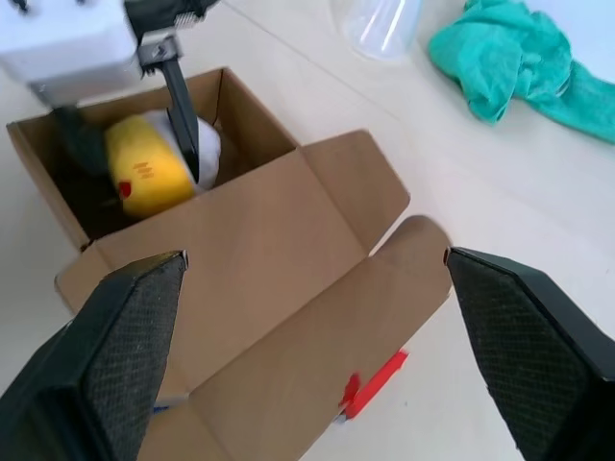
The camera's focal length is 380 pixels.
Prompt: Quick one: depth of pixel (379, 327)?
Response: Approximately 21.2 centimeters.

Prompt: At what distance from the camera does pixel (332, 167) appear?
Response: Roughly 25.5 centimeters from the viewpoint.

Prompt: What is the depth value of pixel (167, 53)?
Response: The depth is 18.8 centimeters.

